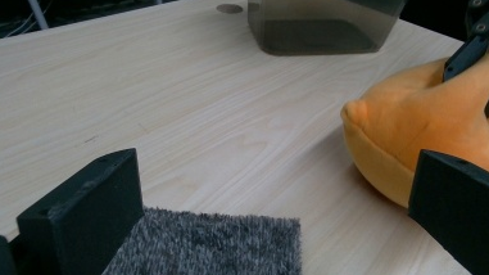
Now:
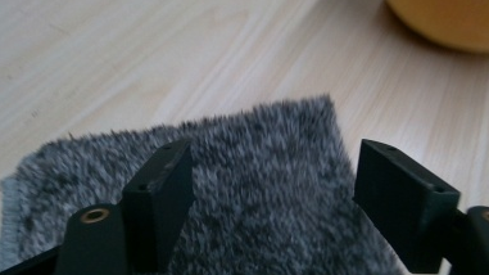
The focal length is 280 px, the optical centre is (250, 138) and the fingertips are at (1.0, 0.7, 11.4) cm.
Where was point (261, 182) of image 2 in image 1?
[237, 266]
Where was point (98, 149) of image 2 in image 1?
[147, 218]
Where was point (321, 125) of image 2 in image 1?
[287, 238]
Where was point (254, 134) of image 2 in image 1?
[243, 233]
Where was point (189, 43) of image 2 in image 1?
[222, 156]
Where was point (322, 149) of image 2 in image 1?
[284, 255]
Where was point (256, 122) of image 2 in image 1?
[245, 226]
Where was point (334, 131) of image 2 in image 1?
[295, 245]
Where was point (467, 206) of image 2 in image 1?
out of view
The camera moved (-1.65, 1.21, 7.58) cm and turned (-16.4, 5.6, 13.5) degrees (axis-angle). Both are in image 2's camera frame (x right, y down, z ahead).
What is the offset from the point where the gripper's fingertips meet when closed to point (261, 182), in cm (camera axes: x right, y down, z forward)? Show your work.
In image 1: (237, 266)
Lens distortion: small
Corrected for the turn = (237, 266) rotated by (16.4, -5.6, -13.5) degrees = (231, 182)
Disparity in x = 231 - 261 = -30 px
Pixels from centre = 231 - 250 = -19 px
Depth = (focal length × move right - pixels from centre × move ahead) / disparity = (280 × (-1.65) - (-19) × 7.58) / (-30) = (-462 - (-144.02)) / (-30) = -317.98 / (-30) = 10.6 cm
Right of the camera = (x - centre x) × depth / focal length = (261 - 250) × 10.6 / 280 = 0.4 cm
Down from the camera = (y - centre y) × depth / focal length = (182 - 138) × 10.6 / 280 = 1.7 cm
From the fingertips = (right, down, depth) - fingertips = (0.4, 1.7, 10.6) - (1.0, 0.7, 11.4) = (-0.6, 1.0, -0.8) cm
Between the fingers? yes
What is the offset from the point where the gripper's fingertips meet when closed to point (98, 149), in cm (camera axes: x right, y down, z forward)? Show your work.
In image 1: (147, 218)
Lens distortion: small
Corrected for the turn = (147, 218) rotated by (16.4, -5.6, -13.5) degrees = (133, 162)
Disparity in x = 133 - 98 = 35 px
Pixels from centre = 133 - 250 = -117 px
Depth = (focal length × move right - pixels from centre × move ahead) / disparity = (280 × (-1.65) - (-117) × 7.58) / 35 = (-462 - (-886.86)) / 35 = 424.86 / 35 = 12.1 cm
Right of the camera = (x - centre x) × depth / focal length = (98 - 250) × 12.1 / 280 = -6.6 cm
Down from the camera = (y - centre y) × depth / focal length = (149 - 138) × 12.1 / 280 = 0.5 cm
From the fingertips = (right, down, depth) - fingertips = (-6.6, 0.5, 12.1) - (1.0, 0.7, 11.4) = (-7.6, -0.2, 0.7) cm
Between the fingers? no
